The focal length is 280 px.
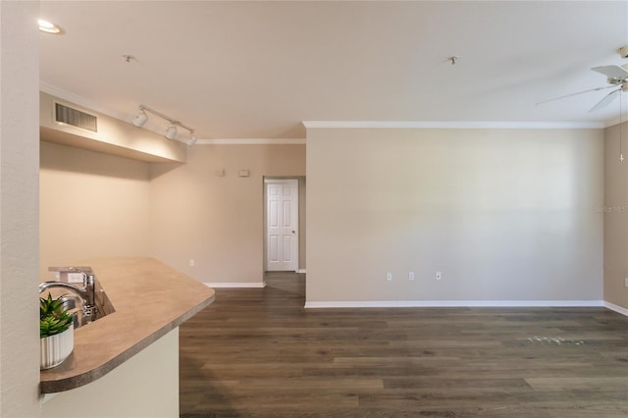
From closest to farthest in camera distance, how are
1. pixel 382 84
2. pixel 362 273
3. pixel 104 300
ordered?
pixel 104 300, pixel 382 84, pixel 362 273

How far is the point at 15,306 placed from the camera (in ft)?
2.14

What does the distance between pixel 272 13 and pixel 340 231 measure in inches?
111

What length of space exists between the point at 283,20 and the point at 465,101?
2.36 meters

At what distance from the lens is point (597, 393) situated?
7.18 ft

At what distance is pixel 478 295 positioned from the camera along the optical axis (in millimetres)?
4012

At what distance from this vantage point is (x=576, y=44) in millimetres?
2004

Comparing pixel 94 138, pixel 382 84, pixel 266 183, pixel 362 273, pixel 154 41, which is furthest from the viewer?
pixel 266 183

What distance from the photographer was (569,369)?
250 cm

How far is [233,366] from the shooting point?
2.56m

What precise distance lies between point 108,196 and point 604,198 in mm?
7122

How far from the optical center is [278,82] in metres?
2.64

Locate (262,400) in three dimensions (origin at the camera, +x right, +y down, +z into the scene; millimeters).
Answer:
(-389, 1448, 2109)

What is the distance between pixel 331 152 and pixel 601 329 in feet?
12.8

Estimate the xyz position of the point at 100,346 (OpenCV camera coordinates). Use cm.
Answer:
(-70, 45, 91)

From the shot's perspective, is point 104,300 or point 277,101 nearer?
point 104,300

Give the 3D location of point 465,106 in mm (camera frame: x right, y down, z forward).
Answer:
(1800, -1218, 3318)

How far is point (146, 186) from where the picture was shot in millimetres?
4918

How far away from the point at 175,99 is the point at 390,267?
344 cm

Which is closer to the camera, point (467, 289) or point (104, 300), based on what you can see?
point (104, 300)

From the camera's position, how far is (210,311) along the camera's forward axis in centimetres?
390

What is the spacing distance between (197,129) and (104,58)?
6.98 ft

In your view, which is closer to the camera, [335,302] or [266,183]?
[335,302]
